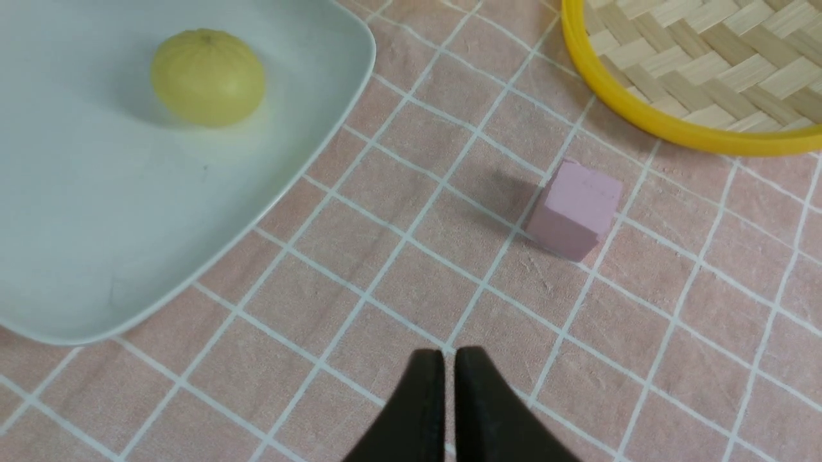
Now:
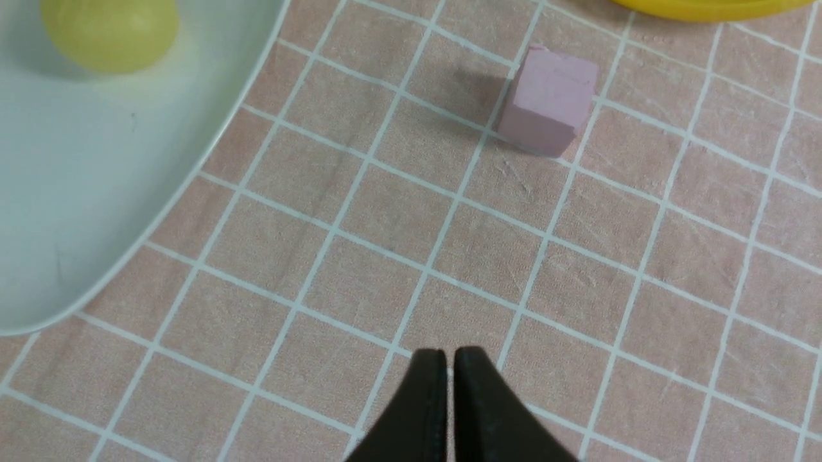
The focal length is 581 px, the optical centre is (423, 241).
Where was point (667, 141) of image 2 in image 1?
[680, 263]
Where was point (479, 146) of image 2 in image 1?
[507, 241]
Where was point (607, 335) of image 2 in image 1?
[612, 439]
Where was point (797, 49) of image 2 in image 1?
[802, 199]
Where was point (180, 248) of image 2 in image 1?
[223, 292]
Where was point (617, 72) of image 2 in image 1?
[639, 196]
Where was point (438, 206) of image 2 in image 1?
[464, 290]
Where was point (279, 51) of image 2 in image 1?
[342, 134]
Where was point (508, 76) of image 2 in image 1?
[540, 183]
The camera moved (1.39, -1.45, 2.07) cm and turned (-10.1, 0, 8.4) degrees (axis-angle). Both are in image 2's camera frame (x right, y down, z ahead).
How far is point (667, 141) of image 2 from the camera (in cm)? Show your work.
In image 1: (680, 263)
Lens distortion: small
With the camera's turn undone = (680, 263) rotated by (10.1, 0, -8.4) degrees = (677, 122)
Disparity in y = 122 − 141 = -19 px
Pixels from centre = 122 − 241 = -119 px
Depth = (focal length × move down − pixels from centre × move ahead) ÷ disparity = (581 × (-1.45) − (-119) × 2.07) ÷ (-19) = (-842.45 − (-246.33)) ÷ (-19) = -596.12 ÷ (-19) = 31.4 cm
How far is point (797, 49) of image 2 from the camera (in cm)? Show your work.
In image 1: (802, 199)
Lens distortion: small
With the camera's turn undone = (802, 199) rotated by (10.1, 0, -8.4) degrees = (798, 36)
Disparity in y = 36 − 49 = -13 px
Pixels from centre = 36 − 241 = -205 px
Depth = (focal length × move down − pixels from centre × move ahead) ÷ disparity = (581 × (-1.45) − (-205) × 2.07) ÷ (-13) = (-842.45 − (-424.35)) ÷ (-13) = -418.1 ÷ (-13) = 32.2 cm
